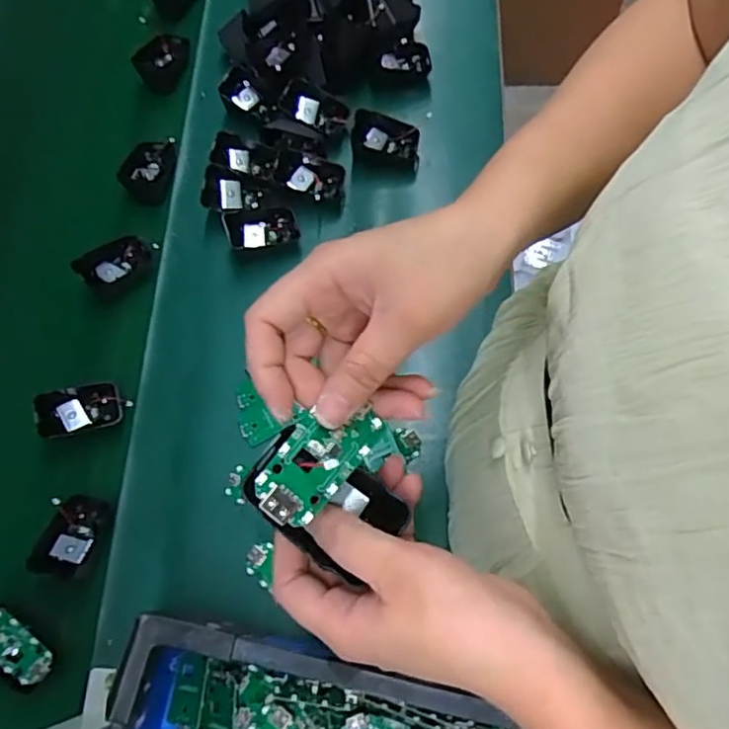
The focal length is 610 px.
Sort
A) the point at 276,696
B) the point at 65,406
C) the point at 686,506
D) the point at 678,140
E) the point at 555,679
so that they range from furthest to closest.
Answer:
the point at 65,406
the point at 276,696
the point at 555,679
the point at 678,140
the point at 686,506

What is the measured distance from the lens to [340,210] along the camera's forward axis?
0.616m

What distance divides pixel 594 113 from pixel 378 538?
21.0 cm

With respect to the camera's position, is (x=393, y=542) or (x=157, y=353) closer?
(x=393, y=542)

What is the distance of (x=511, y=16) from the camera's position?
129.7 cm

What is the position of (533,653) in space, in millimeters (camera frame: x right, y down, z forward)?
(62, 105, 221)

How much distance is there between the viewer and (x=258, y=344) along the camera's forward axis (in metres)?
0.253

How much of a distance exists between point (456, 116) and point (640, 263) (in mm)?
533

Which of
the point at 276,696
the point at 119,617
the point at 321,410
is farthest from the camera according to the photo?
the point at 119,617

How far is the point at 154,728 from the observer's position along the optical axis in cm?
45.6

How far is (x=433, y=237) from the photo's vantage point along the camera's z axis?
24.8cm

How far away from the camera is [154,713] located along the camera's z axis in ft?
1.515

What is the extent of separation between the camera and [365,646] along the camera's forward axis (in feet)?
0.779

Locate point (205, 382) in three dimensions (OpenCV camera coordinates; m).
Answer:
(-0.145, 0.017, 0.552)

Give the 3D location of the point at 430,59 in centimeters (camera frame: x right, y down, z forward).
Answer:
(7.2, -33.5, 66.5)

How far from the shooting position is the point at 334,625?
0.245 meters

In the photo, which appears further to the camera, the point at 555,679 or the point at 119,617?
the point at 119,617

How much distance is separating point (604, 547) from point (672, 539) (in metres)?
0.034

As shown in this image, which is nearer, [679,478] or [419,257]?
[679,478]

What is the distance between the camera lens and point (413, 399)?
0.877 ft

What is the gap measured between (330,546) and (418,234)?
0.133 metres

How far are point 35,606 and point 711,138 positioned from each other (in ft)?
1.809

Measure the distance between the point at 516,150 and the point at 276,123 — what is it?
39.8 centimetres
